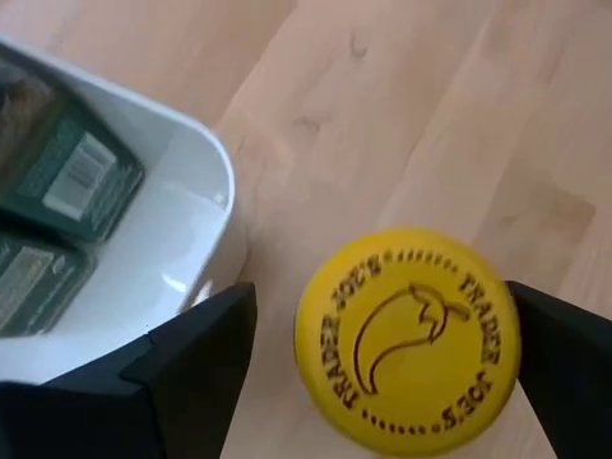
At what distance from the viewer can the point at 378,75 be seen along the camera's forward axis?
215 mm

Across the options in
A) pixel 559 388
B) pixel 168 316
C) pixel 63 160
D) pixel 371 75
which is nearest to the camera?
pixel 559 388

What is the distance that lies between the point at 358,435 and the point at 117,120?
133 millimetres

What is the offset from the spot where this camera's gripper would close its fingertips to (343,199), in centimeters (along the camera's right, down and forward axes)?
(0.1, -3.5, 9.3)

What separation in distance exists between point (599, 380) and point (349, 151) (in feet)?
0.518

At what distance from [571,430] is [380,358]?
3.7 centimetres

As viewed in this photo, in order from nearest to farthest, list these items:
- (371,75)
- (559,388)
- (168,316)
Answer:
1. (559,388)
2. (168,316)
3. (371,75)

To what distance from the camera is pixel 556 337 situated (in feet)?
0.249

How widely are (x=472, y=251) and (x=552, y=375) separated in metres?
0.029

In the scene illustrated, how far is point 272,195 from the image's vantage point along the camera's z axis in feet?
0.665

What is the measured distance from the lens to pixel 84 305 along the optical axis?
18.9 centimetres

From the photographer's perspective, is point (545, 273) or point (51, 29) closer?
point (545, 273)

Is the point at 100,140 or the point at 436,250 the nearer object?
the point at 436,250

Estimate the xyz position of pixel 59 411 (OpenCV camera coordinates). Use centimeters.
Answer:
(-2.5, 1.8, 4.3)

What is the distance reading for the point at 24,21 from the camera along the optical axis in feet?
0.741

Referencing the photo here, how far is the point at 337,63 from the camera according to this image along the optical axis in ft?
0.712

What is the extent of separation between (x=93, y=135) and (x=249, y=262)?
82mm

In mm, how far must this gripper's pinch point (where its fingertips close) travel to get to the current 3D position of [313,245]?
91

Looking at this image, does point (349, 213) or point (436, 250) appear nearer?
point (436, 250)

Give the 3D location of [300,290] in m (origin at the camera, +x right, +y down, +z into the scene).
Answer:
(-0.002, 0.028, 0.193)

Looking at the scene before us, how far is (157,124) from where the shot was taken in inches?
5.45

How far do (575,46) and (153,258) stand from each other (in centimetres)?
24.6

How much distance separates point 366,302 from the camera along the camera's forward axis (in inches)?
3.34

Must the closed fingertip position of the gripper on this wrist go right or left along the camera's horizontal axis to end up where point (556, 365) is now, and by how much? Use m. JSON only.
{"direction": "right", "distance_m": 0.031}

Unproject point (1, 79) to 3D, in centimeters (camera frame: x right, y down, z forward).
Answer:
(-8.2, -4.1, 11.8)

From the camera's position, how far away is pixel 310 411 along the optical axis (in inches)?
7.14

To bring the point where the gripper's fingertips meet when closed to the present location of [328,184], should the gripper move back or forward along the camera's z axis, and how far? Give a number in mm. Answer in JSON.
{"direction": "forward", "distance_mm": 95}
